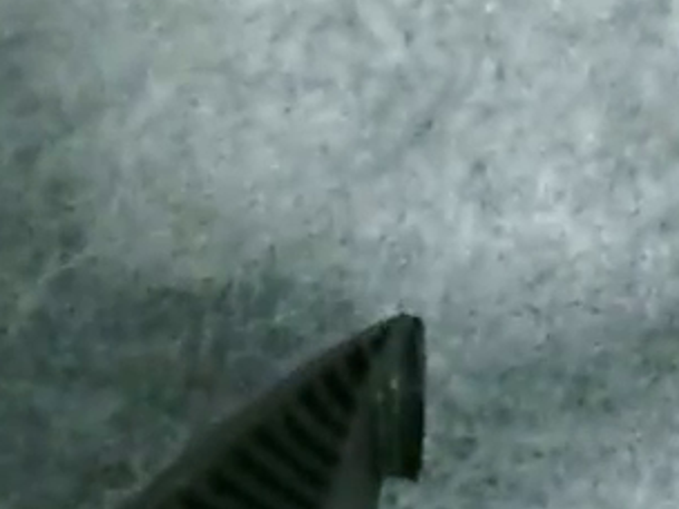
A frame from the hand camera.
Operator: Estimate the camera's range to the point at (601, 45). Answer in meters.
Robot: 0.135 meters
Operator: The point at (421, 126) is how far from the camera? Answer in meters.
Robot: 0.140 meters
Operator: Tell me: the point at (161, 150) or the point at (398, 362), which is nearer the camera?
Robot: the point at (398, 362)
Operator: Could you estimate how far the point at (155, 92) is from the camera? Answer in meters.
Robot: 0.147 meters
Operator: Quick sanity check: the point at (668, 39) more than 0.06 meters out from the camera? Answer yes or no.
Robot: yes
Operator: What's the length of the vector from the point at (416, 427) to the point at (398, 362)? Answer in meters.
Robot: 0.009 meters
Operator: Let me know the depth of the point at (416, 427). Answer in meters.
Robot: 0.121 meters
